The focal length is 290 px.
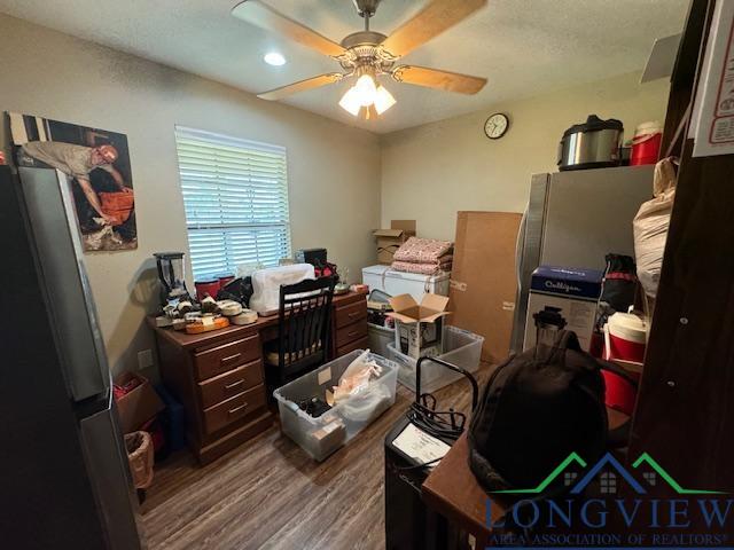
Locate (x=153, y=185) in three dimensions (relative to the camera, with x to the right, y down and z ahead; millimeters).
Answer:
(-1473, -620, 1990)

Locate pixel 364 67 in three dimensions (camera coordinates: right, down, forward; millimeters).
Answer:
(-14, -1042, 1446)

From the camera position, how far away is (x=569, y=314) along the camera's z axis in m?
1.08

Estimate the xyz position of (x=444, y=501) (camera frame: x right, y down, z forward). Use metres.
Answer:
(0.16, 0.48, 0.61)

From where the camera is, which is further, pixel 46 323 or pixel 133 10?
pixel 133 10

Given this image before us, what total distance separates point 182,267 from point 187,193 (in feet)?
1.90

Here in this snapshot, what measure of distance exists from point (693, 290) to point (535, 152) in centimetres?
270

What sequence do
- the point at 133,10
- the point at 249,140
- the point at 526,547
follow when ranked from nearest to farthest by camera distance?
the point at 526,547
the point at 133,10
the point at 249,140

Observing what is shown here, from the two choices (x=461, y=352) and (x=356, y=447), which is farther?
(x=461, y=352)

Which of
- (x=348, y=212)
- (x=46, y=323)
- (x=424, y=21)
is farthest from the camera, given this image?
(x=348, y=212)

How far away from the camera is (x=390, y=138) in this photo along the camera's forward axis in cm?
363

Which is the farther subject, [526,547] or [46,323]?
[46,323]

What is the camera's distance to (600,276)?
1.13 m

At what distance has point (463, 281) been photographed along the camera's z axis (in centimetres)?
300

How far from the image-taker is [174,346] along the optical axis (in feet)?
5.58

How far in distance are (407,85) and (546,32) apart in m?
0.97

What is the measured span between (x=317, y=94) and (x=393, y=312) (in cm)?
198

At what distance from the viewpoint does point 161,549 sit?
4.22 feet

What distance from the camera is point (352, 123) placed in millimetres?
3270

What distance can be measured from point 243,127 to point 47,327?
215 cm

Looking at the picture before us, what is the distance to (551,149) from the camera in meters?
2.57

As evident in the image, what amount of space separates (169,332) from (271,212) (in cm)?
140

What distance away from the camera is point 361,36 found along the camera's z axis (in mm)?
1321
